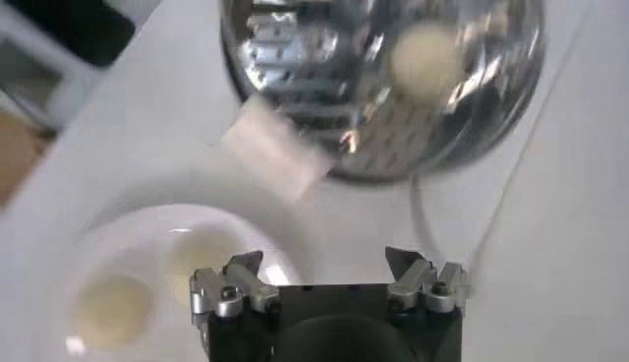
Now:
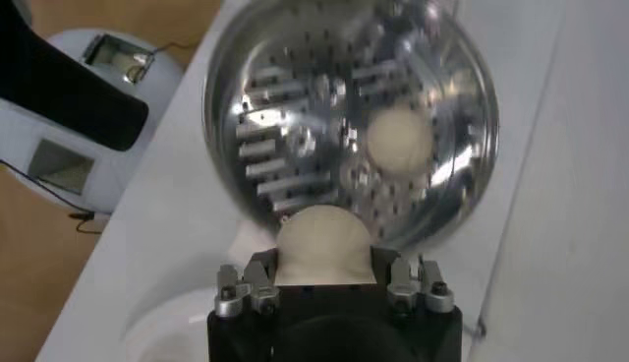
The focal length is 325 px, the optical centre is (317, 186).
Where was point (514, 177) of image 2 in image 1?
[518, 146]
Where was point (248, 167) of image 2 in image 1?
[256, 60]
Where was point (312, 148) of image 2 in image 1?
[330, 51]
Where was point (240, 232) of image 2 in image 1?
[242, 117]
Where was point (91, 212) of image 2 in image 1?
[53, 131]
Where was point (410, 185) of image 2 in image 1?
[430, 113]
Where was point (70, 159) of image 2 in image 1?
[34, 68]
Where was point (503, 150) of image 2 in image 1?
hidden
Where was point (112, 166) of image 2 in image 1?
[84, 82]
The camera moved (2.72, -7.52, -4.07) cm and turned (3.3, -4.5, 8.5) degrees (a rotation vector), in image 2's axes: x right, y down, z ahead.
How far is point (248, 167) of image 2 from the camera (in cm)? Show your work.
In image 1: (256, 60)
Lens distortion: small
Corrected for the turn = (256, 60) rotated by (-3.3, 4.5, -8.5) degrees = (267, 91)
Parallax in y = 91 - 167 = -76 px
Pixels from centre = 91 - 186 = -95 px
Depth = (focal length * move down - pixels from centre * move ahead) / parallax = (325 * (-7.52) - (-95) * (-4.07)) / (-76) = (-2444 - 386.65) / (-76) = -2830.65 / (-76) = 37.2 cm
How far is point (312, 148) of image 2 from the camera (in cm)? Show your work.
In image 1: (330, 51)
Lens distortion: small
Corrected for the turn = (330, 51) rotated by (-3.3, 4.5, -8.5) degrees = (337, 70)
Parallax in y = 70 - 148 = -78 px
Pixels from centre = 70 - 186 = -116 px
Depth = (focal length * move down - pixels from centre * move ahead) / parallax = (325 * (-7.52) - (-116) * (-4.07)) / (-78) = (-2444 - 472.12) / (-78) = -2916.12 / (-78) = 37.4 cm
